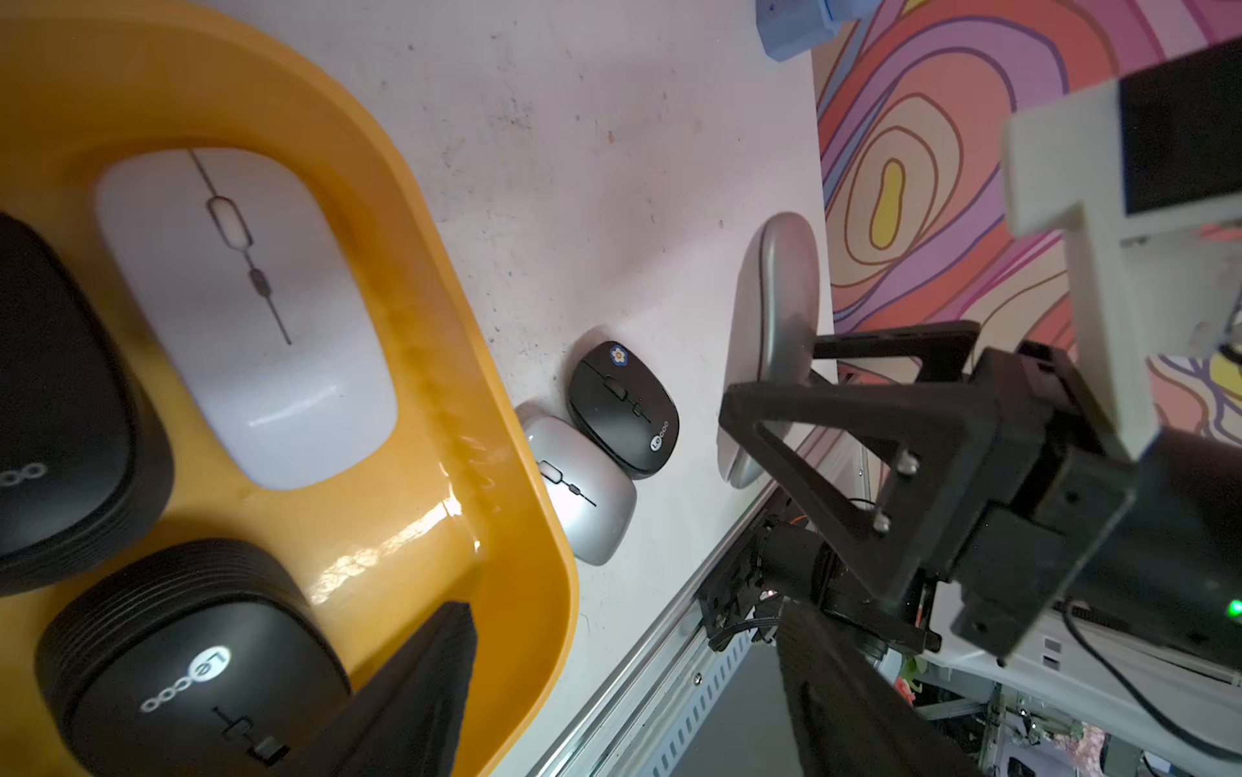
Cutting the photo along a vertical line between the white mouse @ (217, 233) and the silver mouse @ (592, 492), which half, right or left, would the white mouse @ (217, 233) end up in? left
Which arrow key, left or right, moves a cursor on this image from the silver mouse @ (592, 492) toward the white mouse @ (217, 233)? left
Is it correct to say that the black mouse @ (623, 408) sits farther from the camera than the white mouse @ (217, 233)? yes
